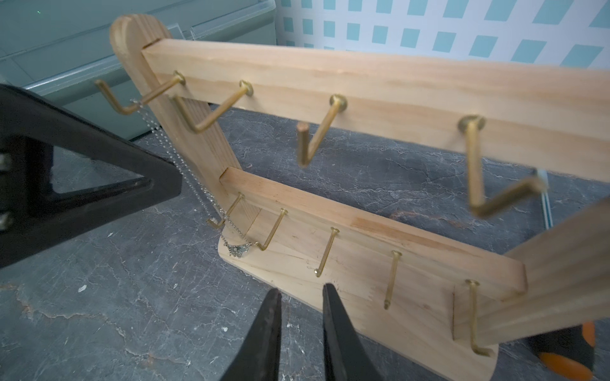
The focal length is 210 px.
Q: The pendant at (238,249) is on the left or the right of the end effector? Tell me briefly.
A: Measured against the claw, the pendant at (238,249) lies left.
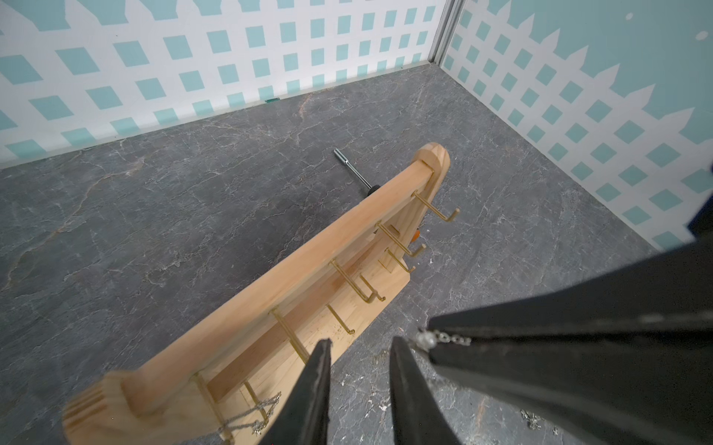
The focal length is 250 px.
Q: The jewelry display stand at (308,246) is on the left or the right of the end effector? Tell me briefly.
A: Measured against the claw, the jewelry display stand at (308,246) lies left.
